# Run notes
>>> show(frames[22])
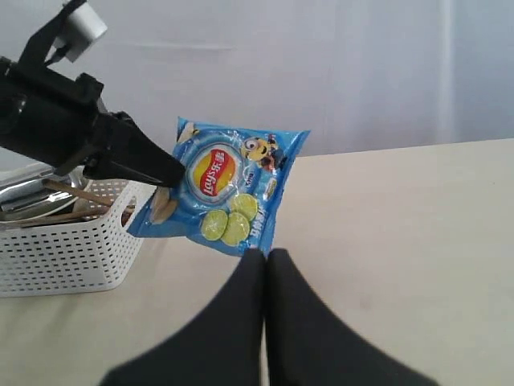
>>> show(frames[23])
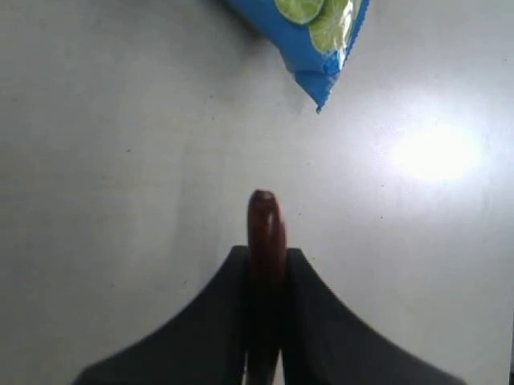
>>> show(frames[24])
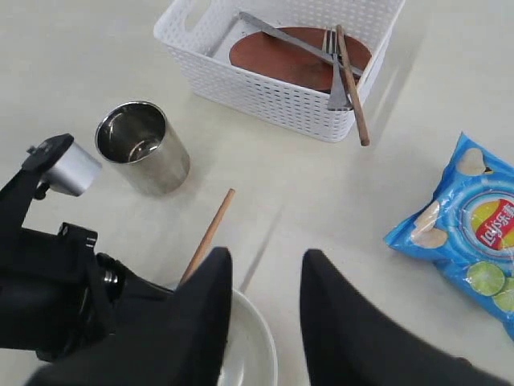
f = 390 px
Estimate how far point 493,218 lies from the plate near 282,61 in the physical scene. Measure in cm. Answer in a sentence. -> The distance of the plate near 282,61 from point 493,218 is about 24.9 cm.
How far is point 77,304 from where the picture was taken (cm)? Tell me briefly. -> Point 77,304 is at a depth of 22.4 cm.
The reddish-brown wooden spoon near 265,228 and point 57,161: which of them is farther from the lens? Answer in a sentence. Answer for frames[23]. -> Between the reddish-brown wooden spoon near 265,228 and point 57,161, the greater distance from the camera belongs to point 57,161.
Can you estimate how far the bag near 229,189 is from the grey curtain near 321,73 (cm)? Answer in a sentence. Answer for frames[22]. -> The actual distance between the grey curtain near 321,73 and the bag near 229,189 is close to 53.9 cm.
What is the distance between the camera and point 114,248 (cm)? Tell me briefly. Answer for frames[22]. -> Looking through the camera, point 114,248 is about 42.6 cm away.
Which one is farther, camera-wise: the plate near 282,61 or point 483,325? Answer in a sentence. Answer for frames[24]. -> Of the plate near 282,61 and point 483,325, the camera is farther from the plate near 282,61.
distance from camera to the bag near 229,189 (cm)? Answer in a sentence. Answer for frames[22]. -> In camera coordinates, the bag near 229,189 has a depth of 29.2 cm.
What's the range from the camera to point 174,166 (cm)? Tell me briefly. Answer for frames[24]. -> In camera coordinates, point 174,166 has a depth of 38.0 cm.
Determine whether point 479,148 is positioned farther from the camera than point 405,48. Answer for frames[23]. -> yes
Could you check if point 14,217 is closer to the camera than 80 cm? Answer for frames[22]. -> yes
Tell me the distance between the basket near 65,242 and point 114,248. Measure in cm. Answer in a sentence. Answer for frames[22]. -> Going straight from the basket near 65,242 to point 114,248 covers 5.0 cm.
